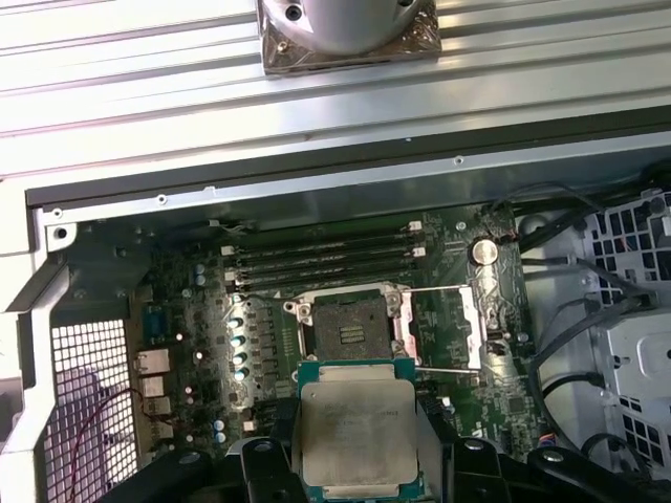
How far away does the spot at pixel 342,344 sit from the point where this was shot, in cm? That's 32.9 centimetres.
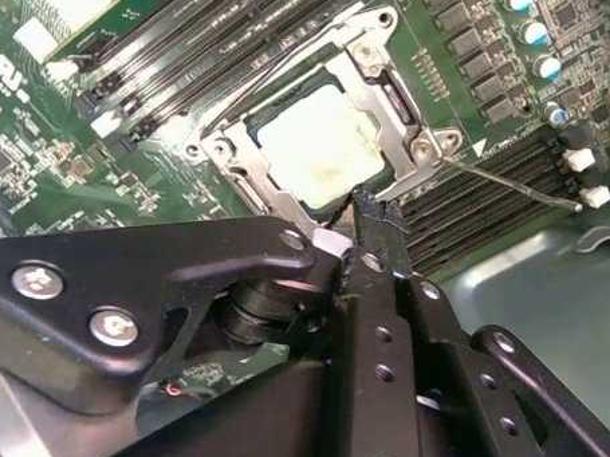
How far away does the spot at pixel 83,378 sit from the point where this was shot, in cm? That's 6.5 centimetres.
